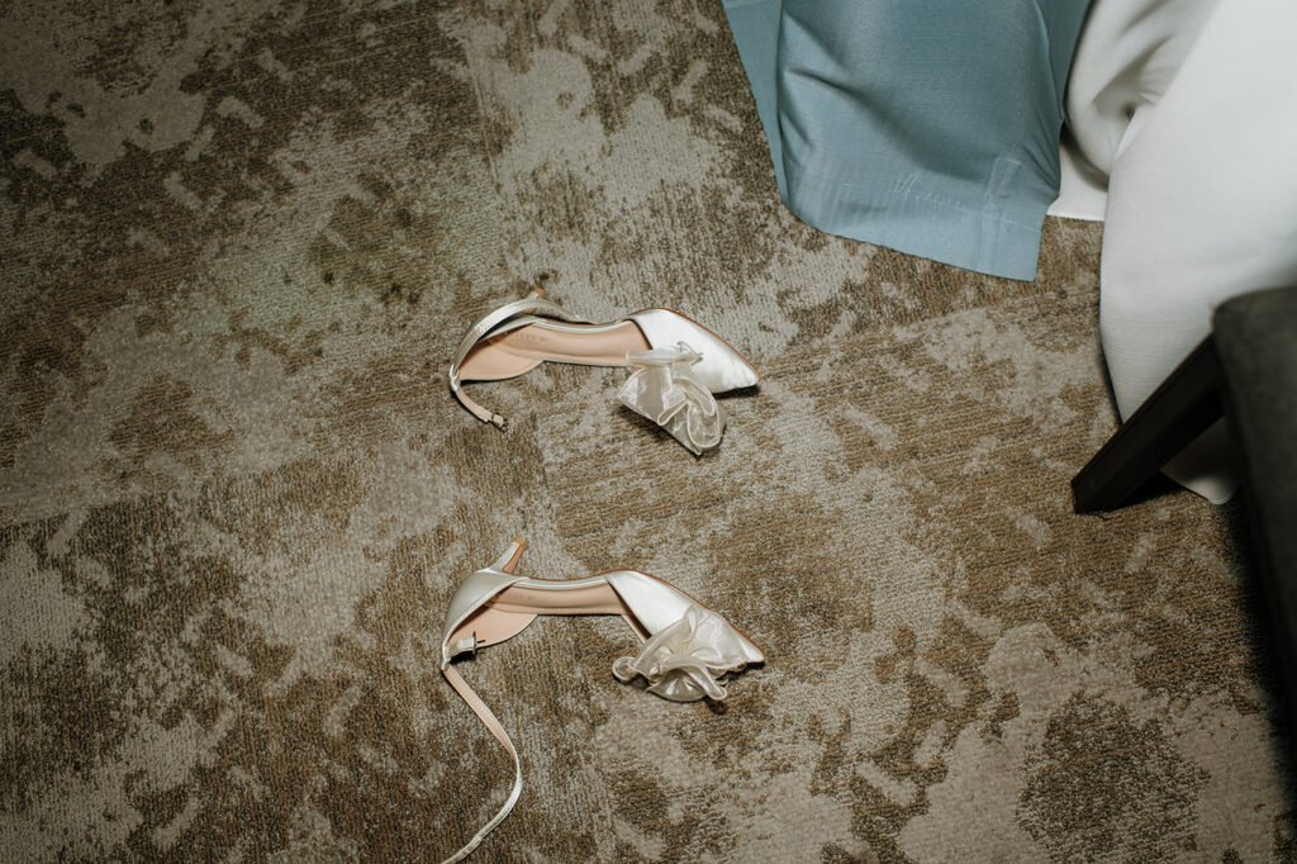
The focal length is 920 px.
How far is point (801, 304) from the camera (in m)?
0.77
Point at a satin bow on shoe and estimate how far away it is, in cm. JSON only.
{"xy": [687, 658], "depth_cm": 66.5}
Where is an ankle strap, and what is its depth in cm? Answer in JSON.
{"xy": [498, 737], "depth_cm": 70.7}
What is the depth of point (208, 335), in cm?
80.3
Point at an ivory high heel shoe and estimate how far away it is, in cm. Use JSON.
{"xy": [617, 592], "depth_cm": 69.4}
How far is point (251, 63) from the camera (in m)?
0.86
